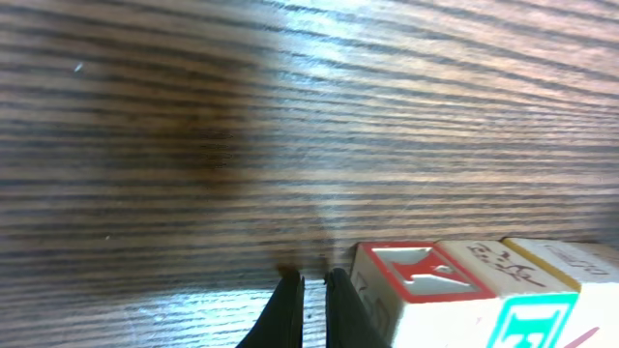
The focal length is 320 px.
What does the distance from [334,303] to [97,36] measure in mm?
79

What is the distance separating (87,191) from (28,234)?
1.7cm

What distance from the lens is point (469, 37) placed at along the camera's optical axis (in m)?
0.089

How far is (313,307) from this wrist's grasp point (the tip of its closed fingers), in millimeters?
16

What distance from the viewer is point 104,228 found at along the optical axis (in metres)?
0.079

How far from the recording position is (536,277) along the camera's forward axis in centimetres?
9.5

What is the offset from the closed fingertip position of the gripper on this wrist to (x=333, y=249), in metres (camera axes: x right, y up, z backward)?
(0.008, 0.010, -0.005)

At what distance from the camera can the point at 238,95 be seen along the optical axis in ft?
0.255

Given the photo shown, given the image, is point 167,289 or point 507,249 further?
point 507,249

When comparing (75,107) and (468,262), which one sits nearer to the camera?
(75,107)

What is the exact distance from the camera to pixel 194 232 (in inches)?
3.39

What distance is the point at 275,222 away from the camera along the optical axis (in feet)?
0.301

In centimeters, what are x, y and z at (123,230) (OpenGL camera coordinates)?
(-4.9, -1.4, -8.1)

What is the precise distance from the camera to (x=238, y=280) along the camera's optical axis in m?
0.094

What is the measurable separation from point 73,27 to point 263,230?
0.212 ft

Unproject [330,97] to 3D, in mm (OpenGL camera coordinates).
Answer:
(5, 21, -84)

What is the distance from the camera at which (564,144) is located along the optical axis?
112 millimetres

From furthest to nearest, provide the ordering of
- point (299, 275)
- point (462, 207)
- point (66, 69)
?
point (462, 207), point (299, 275), point (66, 69)

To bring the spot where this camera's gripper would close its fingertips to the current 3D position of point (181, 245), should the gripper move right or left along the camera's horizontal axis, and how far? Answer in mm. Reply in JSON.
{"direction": "left", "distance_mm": 35}

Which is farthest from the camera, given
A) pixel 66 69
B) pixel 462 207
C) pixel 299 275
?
pixel 462 207

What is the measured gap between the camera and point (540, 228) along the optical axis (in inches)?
4.86

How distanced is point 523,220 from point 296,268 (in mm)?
90

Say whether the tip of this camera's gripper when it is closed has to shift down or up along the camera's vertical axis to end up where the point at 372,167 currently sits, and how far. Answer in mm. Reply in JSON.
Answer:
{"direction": "up", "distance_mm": 36}

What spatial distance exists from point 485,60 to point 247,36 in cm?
7.0

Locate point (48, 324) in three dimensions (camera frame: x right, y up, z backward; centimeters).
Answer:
(-7.0, -4.0, -8.3)

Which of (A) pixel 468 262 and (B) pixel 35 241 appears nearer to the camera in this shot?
(B) pixel 35 241

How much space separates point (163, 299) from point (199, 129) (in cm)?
5.1
